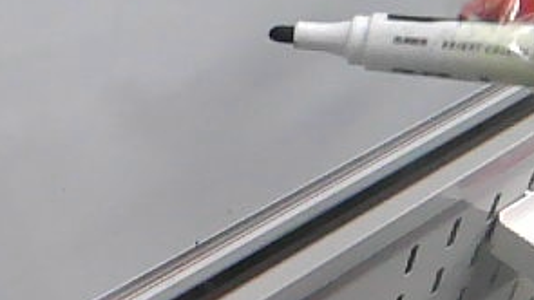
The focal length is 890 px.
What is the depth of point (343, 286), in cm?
49.4
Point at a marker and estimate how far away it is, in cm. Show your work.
Pixel: (533, 55)
Edges: (490, 82), (494, 24)
Size in pixels = sqrt((494 - 490)^2 + (82 - 24)^2) = 58 px
True size ≈ 1.4 cm
Distance = focal length * true size / size in pixels = 890 * 1.4 / 58 = 21.5 cm
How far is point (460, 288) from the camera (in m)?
0.618
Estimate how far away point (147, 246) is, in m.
0.348
